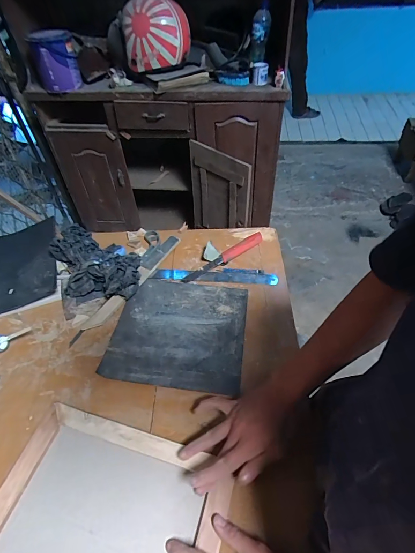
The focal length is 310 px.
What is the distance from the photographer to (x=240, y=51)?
3.887 ft

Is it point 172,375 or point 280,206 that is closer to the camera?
point 172,375

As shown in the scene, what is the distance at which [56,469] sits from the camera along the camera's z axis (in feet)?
1.425

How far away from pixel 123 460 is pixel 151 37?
3.875ft

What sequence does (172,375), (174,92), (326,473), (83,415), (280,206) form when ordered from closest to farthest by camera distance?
(326,473) < (83,415) < (172,375) < (174,92) < (280,206)

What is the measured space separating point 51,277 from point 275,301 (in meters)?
0.461

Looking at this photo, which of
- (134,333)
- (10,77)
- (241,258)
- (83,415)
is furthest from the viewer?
(10,77)

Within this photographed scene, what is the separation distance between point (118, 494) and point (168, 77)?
1197 millimetres

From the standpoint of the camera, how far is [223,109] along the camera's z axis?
1.146 meters

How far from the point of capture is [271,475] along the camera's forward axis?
0.429 meters

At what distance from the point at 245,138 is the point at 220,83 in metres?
0.211

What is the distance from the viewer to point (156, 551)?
0.383 m

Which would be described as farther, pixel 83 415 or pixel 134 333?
pixel 134 333

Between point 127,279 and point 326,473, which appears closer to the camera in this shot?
point 326,473

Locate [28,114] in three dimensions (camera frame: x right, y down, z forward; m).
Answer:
(-0.774, -0.700, 1.359)

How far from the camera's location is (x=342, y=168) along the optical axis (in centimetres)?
232.9

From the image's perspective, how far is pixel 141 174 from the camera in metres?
1.527

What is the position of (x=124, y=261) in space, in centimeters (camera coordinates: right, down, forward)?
(-17.1, -3.0, 64.6)

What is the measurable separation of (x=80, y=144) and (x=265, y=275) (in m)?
1.050

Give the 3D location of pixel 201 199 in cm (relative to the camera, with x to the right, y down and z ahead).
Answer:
(-2.6, -35.0, 143.3)

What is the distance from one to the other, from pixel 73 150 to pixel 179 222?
674 millimetres

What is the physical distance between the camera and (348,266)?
1709 millimetres

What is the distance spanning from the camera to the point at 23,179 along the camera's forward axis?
1.467 m
